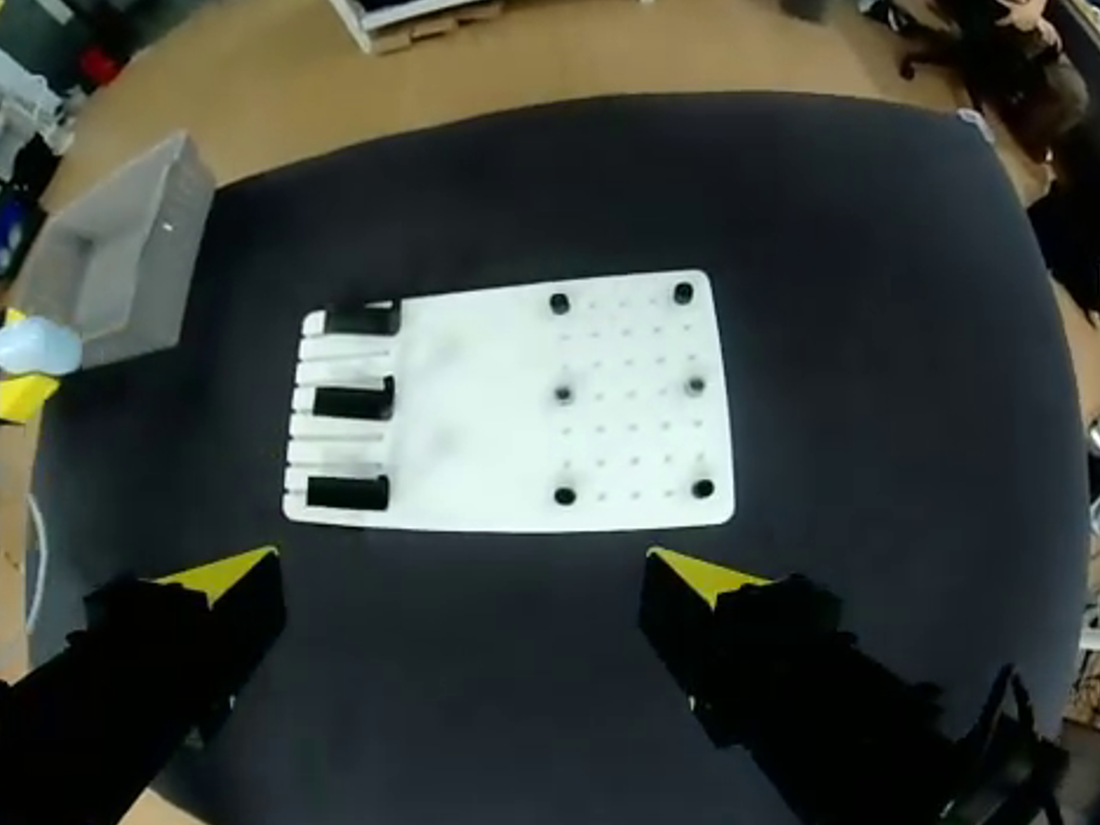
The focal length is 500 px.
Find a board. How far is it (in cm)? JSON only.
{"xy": [492, 421], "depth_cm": 30.9}
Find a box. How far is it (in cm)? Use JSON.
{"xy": [125, 245], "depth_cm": 52.1}
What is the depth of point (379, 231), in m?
0.386
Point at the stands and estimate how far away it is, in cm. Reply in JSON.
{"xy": [346, 400], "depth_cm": 31.8}
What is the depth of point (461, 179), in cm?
37.9
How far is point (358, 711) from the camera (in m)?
0.282
